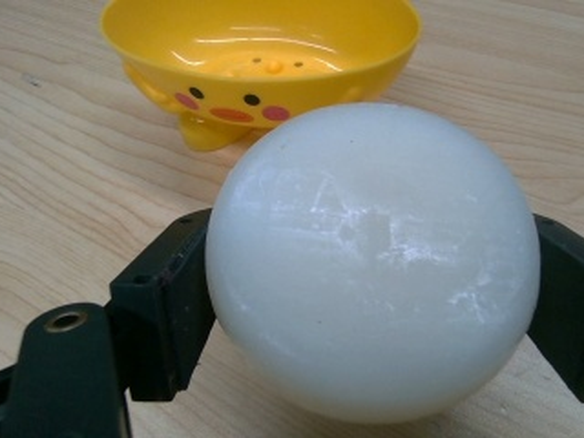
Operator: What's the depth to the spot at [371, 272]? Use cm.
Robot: 6.6
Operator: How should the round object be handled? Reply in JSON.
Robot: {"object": "white ball", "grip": "hold it from opposite sides around its middle", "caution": "keep the grip steady so it doesn't slip or roll away"}
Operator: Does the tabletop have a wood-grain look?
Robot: Yes, the tabletop has a wood-grain look.
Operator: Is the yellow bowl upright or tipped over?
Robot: The yellow bowl is upright.
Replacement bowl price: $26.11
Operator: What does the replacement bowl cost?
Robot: The replacement bowl costs $26.11.
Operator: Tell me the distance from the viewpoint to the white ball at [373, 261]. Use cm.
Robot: 6.6
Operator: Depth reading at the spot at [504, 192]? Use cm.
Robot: 7.2
